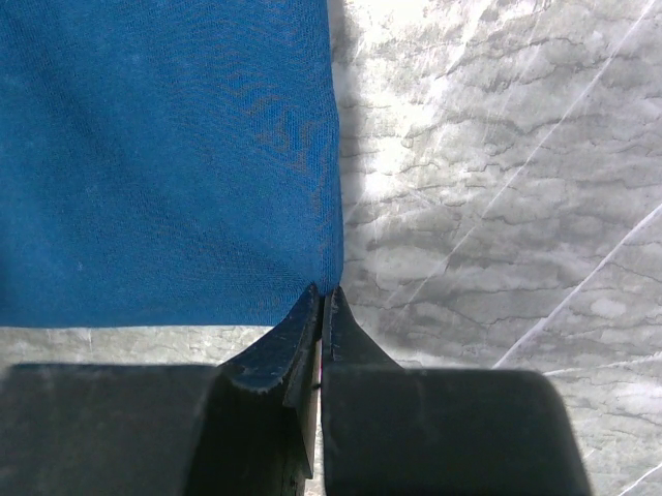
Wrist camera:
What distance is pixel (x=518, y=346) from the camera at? 5.7 in
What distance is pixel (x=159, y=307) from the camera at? 6.5 in
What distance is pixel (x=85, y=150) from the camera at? 5.5 in
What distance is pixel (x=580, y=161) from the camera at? 4.6 in
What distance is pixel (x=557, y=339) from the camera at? 5.6 in
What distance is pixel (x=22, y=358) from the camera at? 8.3 in
